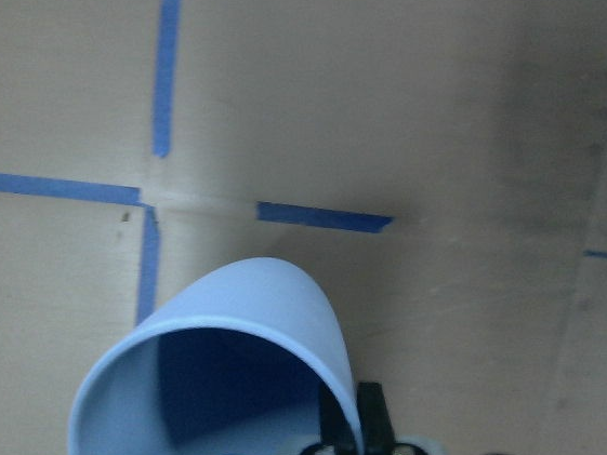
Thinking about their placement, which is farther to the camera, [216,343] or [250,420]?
[216,343]

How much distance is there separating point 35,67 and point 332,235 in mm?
179

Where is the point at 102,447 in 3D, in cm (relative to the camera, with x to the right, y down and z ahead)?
(-5.7, 6.3, 14.4)

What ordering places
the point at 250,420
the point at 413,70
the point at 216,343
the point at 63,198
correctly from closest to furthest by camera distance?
1. the point at 250,420
2. the point at 216,343
3. the point at 413,70
4. the point at 63,198

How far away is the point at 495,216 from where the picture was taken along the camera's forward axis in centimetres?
26.6

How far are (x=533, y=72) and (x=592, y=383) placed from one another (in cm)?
17.7

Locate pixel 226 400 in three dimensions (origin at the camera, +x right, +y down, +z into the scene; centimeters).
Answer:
(-3.1, 7.1, 20.6)

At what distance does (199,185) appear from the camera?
0.889 feet

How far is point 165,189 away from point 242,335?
9.2 centimetres

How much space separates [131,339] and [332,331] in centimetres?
7.0

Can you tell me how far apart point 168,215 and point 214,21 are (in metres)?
0.104

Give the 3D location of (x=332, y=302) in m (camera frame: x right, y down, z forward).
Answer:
(0.016, 0.042, 0.279)

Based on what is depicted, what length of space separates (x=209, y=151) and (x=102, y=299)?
10.4 cm

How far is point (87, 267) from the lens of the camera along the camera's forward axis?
0.282m

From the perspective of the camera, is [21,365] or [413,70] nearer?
[413,70]

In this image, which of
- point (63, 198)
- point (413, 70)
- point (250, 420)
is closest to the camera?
point (250, 420)

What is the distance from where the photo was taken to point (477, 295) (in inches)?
10.79

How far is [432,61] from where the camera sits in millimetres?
254

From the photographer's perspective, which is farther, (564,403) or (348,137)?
(564,403)

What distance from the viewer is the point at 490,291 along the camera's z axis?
273mm

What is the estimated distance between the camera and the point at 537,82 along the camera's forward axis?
9.96 inches

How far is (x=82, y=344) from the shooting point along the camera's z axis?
0.952 ft

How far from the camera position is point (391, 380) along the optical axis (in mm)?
285
